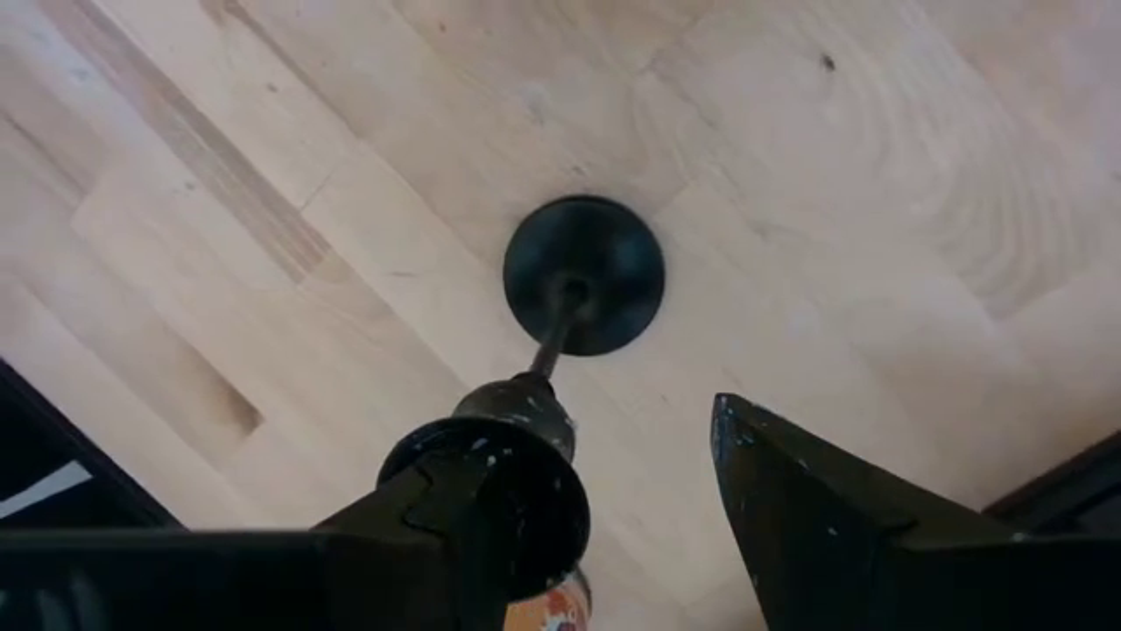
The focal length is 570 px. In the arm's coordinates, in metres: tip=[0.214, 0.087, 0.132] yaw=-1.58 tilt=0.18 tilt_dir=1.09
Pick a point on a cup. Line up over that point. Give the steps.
Cup: pixel (496, 472)
Where the gripper would land: (642, 278)
Gap right in the image ≈ -0.014 m
Gap up in the image ≈ 0.008 m (as if seen from straight overhead; perspective puts the point's pixel below the landing spot)
Image right, in the arm's axes = (cos(yaw), sin(yaw)) = (cos(-1.58), sin(-1.58)) = (-0.009, -1.000)
Image up, in the arm's axes = (-sin(yaw), cos(yaw)) = (1.000, -0.009)
Move = gap right · image right + gap up · image up = -0.014 · (-0.009, -1.000) + 0.008 · (1.000, -0.009) = (0.008, 0.014) m
Target = tip + move = (0.214, 0.087) + (0.008, 0.014) = (0.222, 0.101) m
Distance to move = √(0.008² + 0.014²) = 0.016 m
Lined up to begin with (within 0.02 m)? 0.016 < 0.02, so yes
